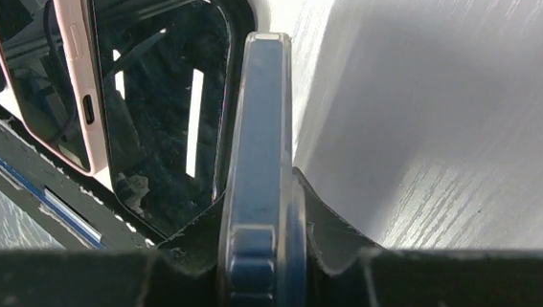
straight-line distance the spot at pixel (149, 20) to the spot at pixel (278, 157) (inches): 4
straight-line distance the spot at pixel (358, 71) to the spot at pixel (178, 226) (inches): 5
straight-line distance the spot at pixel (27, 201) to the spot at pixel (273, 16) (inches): 13
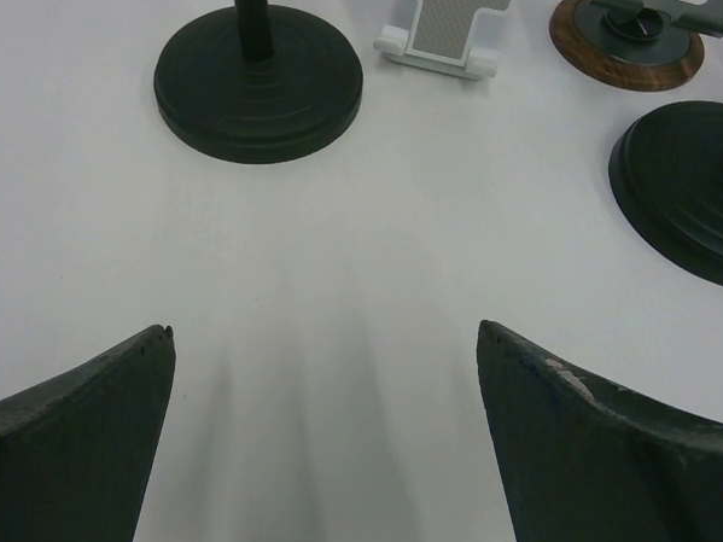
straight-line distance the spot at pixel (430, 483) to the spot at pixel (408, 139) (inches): 7
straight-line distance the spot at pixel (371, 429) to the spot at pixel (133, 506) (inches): 4
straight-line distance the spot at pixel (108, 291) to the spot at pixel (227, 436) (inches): 3
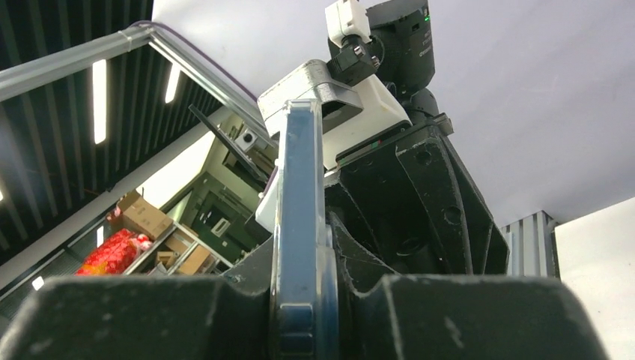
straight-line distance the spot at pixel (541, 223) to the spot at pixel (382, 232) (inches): 23
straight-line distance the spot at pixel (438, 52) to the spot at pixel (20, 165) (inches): 125
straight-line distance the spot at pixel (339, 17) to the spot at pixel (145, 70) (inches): 131
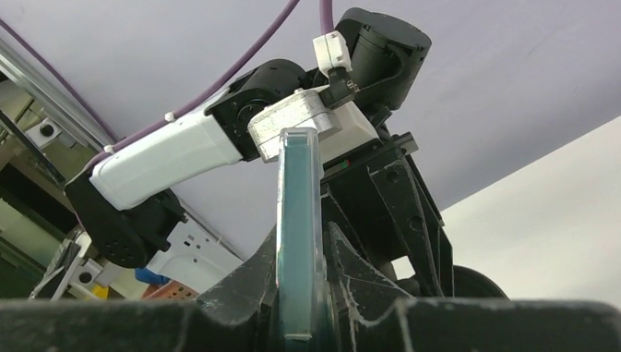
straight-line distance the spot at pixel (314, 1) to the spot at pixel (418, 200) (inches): 19
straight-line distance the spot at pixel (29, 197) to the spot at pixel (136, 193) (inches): 165
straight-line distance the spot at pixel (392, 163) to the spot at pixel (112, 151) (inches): 13
